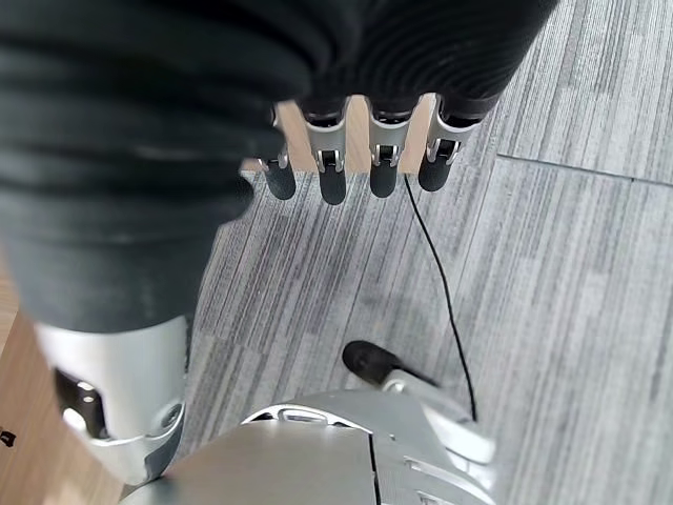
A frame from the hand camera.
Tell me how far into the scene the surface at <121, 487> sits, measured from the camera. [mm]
I'd say 618 millimeters.
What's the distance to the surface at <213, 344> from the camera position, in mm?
Around 692 millimeters.
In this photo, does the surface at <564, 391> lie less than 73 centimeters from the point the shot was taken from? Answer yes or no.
yes
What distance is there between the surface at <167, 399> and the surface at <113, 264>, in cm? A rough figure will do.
I'd say 4 centimeters.
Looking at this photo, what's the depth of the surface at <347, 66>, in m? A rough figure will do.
It's about 0.07 meters away.
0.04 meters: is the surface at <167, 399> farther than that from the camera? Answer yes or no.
yes
